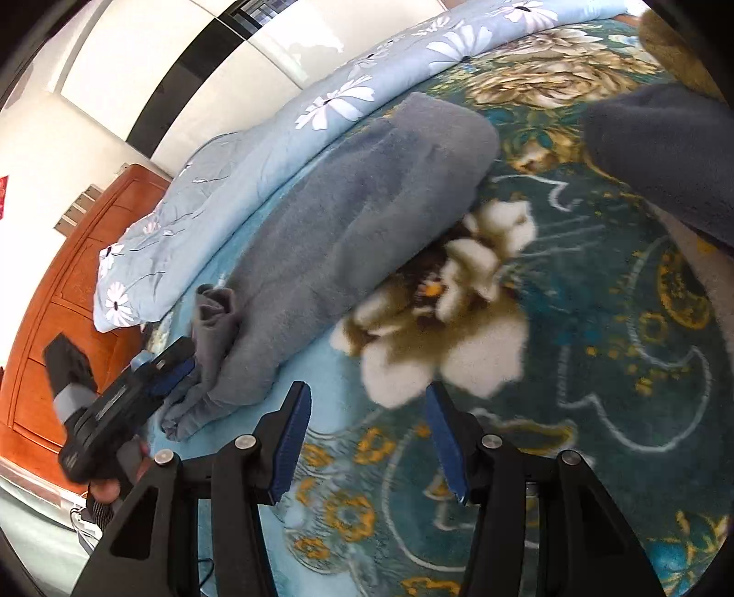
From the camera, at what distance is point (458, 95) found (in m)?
0.278

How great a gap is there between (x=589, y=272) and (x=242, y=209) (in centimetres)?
60.7

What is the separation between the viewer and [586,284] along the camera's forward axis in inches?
4.50

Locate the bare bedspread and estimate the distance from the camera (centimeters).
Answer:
(574,368), 10.5 centimeters

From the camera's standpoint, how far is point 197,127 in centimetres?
127.4

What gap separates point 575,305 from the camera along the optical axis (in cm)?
11.5

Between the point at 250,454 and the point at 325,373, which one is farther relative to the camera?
the point at 325,373

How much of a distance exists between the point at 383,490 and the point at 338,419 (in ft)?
0.194

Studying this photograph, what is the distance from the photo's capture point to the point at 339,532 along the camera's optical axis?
14.0 centimetres

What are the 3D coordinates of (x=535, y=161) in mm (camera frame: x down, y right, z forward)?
(-120, 131, 164)

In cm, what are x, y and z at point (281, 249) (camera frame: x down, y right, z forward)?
(-6.9, -8.8, 28.0)

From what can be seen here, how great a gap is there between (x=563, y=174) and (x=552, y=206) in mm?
35

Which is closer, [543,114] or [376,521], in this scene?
[376,521]

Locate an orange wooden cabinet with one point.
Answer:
[69, 276]

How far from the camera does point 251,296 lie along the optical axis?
0.292 metres

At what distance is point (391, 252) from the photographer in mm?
185

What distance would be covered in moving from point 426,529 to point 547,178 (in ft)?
0.768

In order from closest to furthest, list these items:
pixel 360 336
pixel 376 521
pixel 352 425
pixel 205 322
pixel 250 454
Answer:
pixel 250 454 → pixel 376 521 → pixel 352 425 → pixel 360 336 → pixel 205 322

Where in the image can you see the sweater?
(349,230)

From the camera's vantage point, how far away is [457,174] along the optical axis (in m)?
0.172
